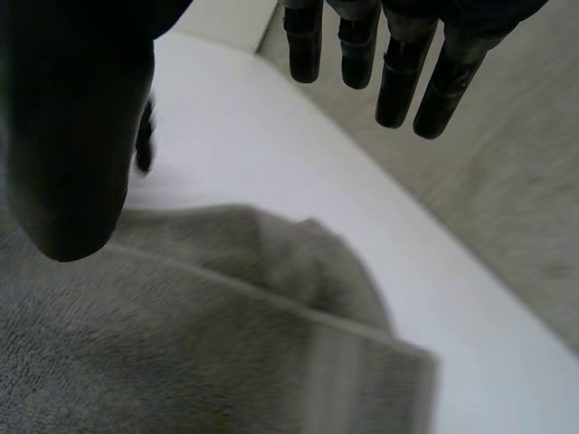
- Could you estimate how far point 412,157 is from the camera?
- 26.0 in
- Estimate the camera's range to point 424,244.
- 21.3 in
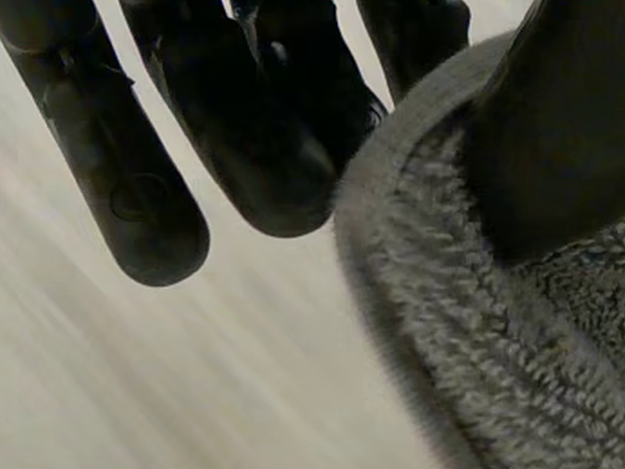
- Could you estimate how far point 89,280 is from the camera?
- 22.1 in
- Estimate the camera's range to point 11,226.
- 22.1 in
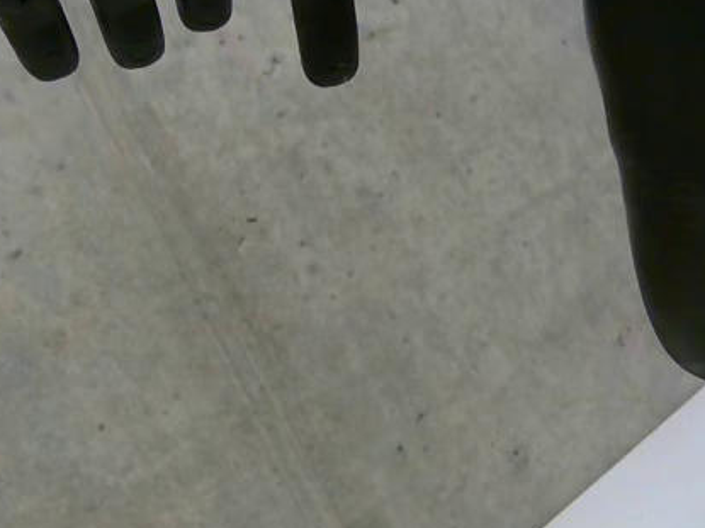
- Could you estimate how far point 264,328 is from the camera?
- 25.6 in
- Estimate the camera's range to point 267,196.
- 26.8 in
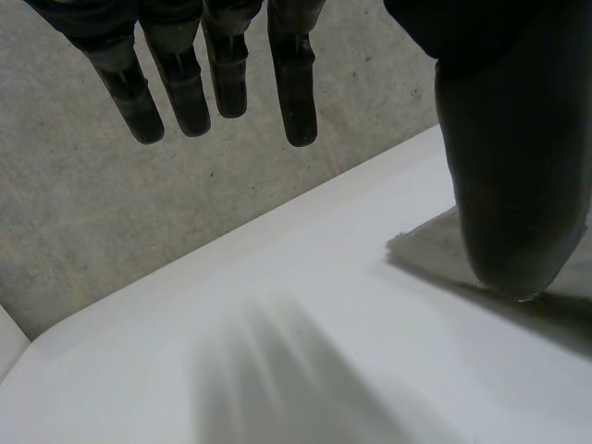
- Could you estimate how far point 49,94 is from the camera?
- 20.0 in
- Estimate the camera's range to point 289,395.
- 8.6 in
